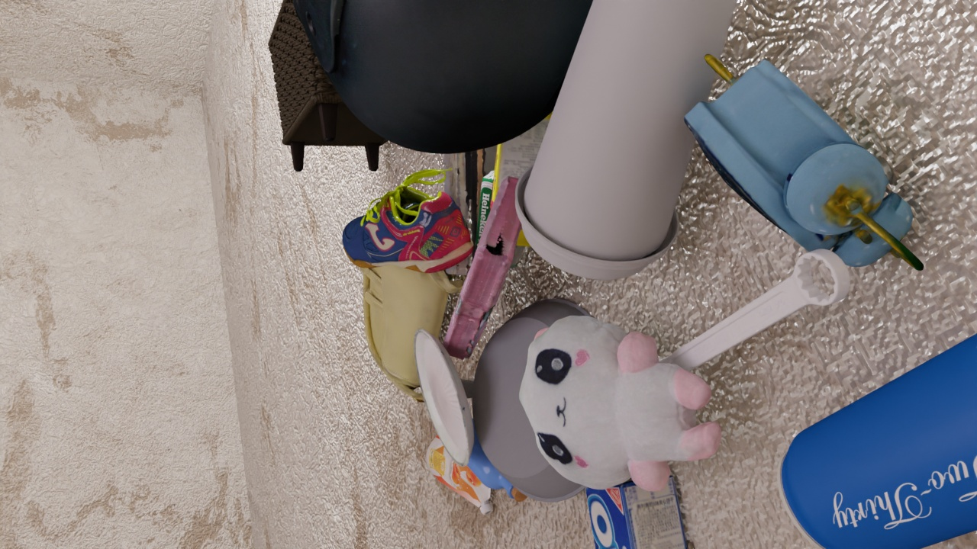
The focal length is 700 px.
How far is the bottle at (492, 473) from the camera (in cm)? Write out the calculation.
Edges: (474, 438), (525, 498)
Physical size ≈ 9.1 cm
Size in pixels = √((525 − 474)² + (498 − 438)²) = 79 px
Depth = focal length × physical size / size in pixels = 700 × 9.1 / 79 = 80.6 cm
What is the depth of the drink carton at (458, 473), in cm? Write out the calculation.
Edges: (427, 448), (491, 511)
Physical size ≈ 11.4 cm
Size in pixels = √((491 − 427)² + (511 − 448)²) = 90 px
Depth = focal length × physical size / size in pixels = 700 × 11.4 / 90 = 88.7 cm
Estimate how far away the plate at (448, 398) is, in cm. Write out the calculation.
Edges: (418, 331), (468, 459)
Physical size ≈ 15.1 cm
Size in pixels = √((468 − 418)² + (459 − 331)²) = 137 px
Depth = focal length × physical size / size in pixels = 700 × 15.1 / 137 = 77.2 cm
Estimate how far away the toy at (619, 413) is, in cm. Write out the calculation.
Edges: (518, 397), (710, 397)
Physical size ≈ 14.9 cm
Size in pixels = 710 − 518 = 192 px
Depth = focal length × physical size / size in pixels = 700 × 14.9 / 192 = 54.3 cm
